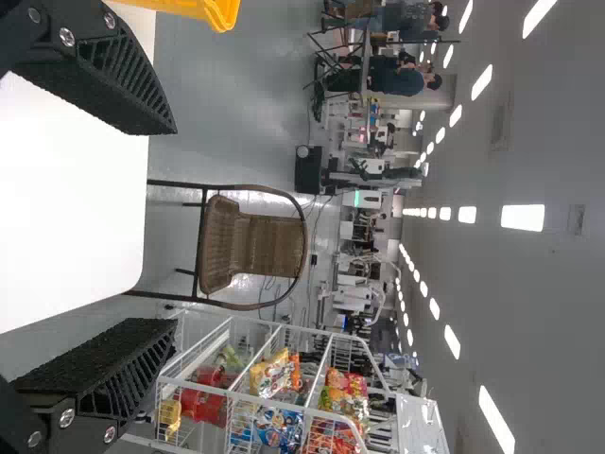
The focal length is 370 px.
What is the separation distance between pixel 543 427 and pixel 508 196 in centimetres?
265.3

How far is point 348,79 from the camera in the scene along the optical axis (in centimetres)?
556.6

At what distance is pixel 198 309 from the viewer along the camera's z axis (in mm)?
2303

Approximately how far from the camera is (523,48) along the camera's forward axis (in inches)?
183.27

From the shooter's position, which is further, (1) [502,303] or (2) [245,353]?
(1) [502,303]

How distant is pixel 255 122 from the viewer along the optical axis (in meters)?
3.12

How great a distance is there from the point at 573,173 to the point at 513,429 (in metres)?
2.75

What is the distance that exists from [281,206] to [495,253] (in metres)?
3.00

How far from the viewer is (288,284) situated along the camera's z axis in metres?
4.89

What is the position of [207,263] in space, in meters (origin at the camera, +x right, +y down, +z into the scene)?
(-0.419, 0.164, 1.577)

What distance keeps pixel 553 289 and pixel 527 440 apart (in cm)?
154.2

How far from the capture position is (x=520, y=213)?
166.89 inches

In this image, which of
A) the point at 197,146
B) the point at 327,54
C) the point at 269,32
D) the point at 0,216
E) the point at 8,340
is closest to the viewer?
the point at 0,216

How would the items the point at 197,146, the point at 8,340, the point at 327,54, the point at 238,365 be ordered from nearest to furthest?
the point at 8,340 < the point at 238,365 < the point at 197,146 < the point at 327,54

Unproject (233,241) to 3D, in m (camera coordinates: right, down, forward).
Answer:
(-0.364, 0.083, 1.844)

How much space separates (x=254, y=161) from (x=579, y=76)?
298.6 centimetres

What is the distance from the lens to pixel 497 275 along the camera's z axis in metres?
4.87

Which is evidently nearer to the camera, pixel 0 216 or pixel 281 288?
pixel 0 216

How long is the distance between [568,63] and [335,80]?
3.03 meters

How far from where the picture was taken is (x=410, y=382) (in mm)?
3913

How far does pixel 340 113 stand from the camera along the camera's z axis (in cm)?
678.2

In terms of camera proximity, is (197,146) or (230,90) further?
(230,90)

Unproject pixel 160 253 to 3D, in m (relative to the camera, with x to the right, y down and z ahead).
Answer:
(-0.766, 0.148, 1.945)
